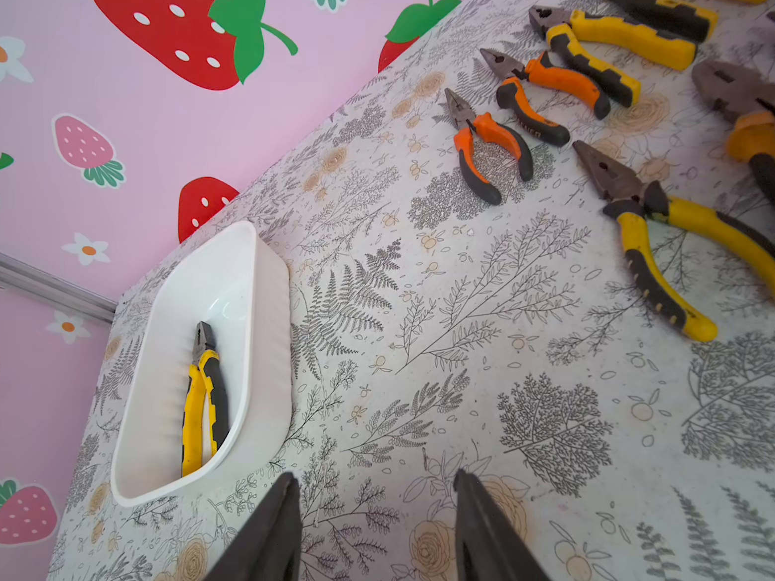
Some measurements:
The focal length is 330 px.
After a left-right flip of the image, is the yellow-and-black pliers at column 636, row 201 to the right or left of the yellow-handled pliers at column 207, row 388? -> Left
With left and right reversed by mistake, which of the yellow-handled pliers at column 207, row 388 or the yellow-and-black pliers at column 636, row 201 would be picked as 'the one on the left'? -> The yellow-and-black pliers
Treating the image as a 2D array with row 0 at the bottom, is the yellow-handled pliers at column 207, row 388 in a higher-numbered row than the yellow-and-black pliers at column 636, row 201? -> No
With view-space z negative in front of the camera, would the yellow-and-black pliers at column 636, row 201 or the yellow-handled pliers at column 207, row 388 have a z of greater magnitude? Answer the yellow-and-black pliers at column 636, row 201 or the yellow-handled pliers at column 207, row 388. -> The yellow-handled pliers
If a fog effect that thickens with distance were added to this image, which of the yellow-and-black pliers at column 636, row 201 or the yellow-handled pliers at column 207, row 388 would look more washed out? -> The yellow-handled pliers
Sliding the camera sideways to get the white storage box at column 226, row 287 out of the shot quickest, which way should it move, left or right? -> Right
